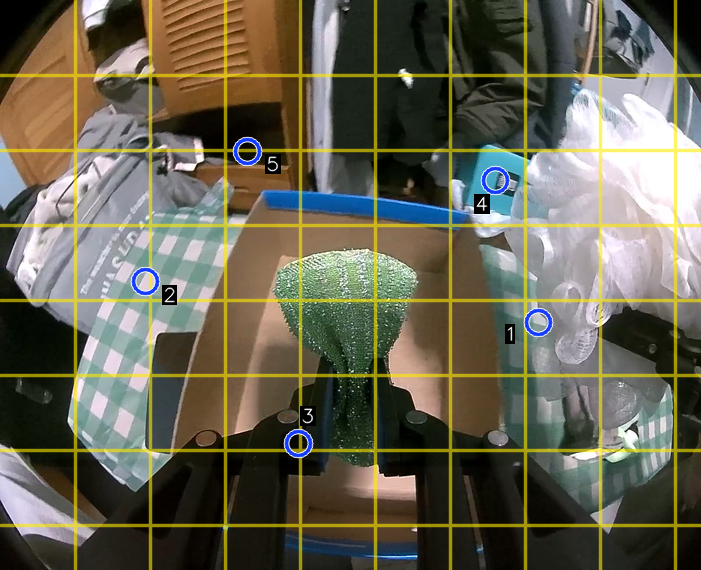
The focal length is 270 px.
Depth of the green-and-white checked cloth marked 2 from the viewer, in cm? About 32.9 cm.
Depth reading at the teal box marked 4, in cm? 44.2 cm.
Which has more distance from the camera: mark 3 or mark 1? The more distant is mark 1.
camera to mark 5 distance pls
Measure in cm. The depth is 79.4 cm.
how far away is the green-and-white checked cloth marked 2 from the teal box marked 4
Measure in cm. 65.2 cm
